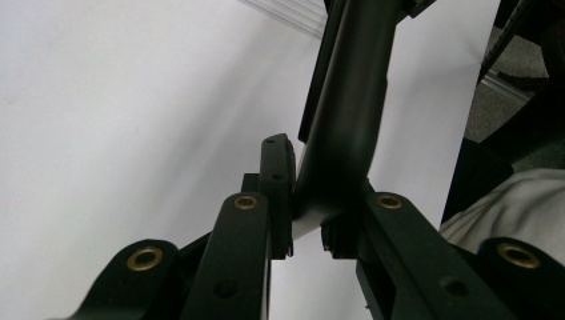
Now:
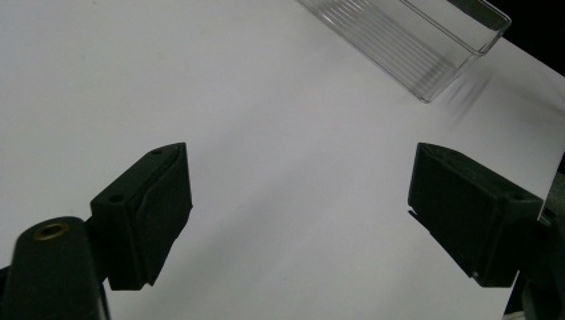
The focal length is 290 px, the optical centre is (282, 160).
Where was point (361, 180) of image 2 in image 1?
hidden
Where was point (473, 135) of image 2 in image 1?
[390, 65]
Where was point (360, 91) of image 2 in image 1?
[258, 56]
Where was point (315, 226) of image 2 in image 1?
hidden
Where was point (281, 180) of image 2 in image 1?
[194, 197]
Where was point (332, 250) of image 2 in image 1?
hidden
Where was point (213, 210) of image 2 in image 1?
hidden
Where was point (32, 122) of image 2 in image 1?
out of view
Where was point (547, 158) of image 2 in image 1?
[468, 63]
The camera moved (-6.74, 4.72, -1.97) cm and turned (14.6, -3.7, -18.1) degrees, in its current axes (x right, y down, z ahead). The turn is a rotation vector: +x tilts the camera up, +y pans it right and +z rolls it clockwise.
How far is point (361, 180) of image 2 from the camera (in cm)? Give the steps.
Match in image 1: hidden, so can't triangulate
Estimated depth ~ 25.3 cm
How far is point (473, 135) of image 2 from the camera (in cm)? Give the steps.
Match in image 1: (390, 65)
Lens distortion: small
Without the rotation = (390, 65) rotated by (-14.6, 3.7, 18.1) degrees = (420, 180)
Shift in x = 420 - 473 = -53 px
Pixels from centre = 420 - 282 = 138 px
Depth = (focal length * move right - pixels from centre * move ahead) / shift = (290 * (-6.74) - 138 * (-1.97)) / (-53) = (-1954.6 - (-271.86)) / (-53) = -1682.74 / (-53) = 31.7 cm
